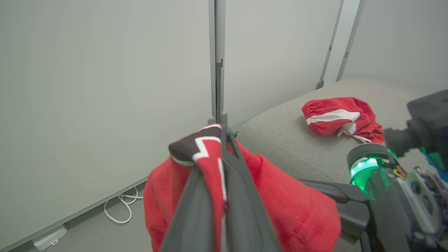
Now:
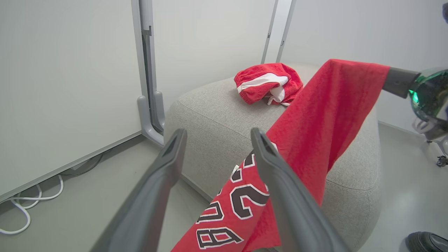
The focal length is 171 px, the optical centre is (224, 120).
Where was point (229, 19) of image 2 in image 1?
[289, 40]
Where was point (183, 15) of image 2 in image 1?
[249, 45]
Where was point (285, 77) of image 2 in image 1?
[357, 113]
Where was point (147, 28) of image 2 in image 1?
[219, 61]
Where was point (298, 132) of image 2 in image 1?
hidden
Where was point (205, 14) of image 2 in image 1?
[268, 40]
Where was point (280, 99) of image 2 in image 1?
[350, 132]
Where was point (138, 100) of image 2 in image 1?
[208, 120]
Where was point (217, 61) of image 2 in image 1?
[276, 80]
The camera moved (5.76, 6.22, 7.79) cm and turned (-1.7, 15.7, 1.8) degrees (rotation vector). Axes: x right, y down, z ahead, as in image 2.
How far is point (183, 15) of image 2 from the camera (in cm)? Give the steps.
In image 1: (249, 45)
Lens distortion: small
Corrected for the turn = (249, 45) rotated by (1.7, -15.7, -1.8) degrees = (199, 39)
Parallax in y = 39 - 15 = 24 px
Pixels from centre = 39 - 120 = -81 px
Depth = (focal length * move down - pixels from centre * move ahead) / parallax = (171 * 6.22 - (-81) * 7.79) / 24 = (1063.62 - (-630.99)) / 24 = 1694.61 / 24 = 70.6 cm
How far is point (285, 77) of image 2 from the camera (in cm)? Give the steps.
In image 1: (357, 113)
Lens distortion: small
Corrected for the turn = (357, 113) rotated by (1.7, -15.7, -1.8) degrees = (294, 106)
Parallax in y = 106 - 77 = 29 px
Pixels from centre = 106 - 120 = -14 px
Depth = (focal length * move down - pixels from centre * move ahead) / parallax = (171 * 6.22 - (-14) * 7.79) / 29 = (1063.62 - (-109.06)) / 29 = 1172.68 / 29 = 40.4 cm
